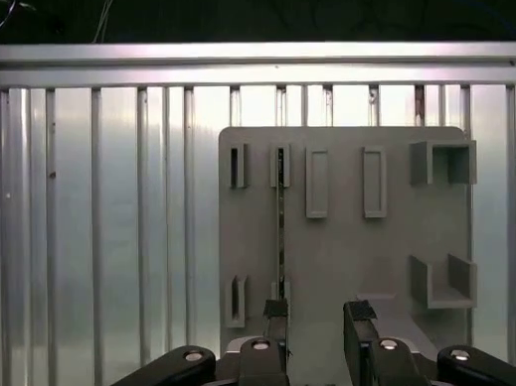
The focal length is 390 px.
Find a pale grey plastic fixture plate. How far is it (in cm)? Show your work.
Position in the image: (376, 195)
Endpoints: (221, 256), (467, 256)
Size in pixels = 467 - 221 = 246 px
Physical size: about 20.7 cm
Depth = focal length * physical size / size in pixels = 390 * 20.7 / 246 = 32.8 cm
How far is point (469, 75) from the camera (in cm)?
33.8
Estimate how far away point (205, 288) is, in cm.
33.6
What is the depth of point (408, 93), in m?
0.338
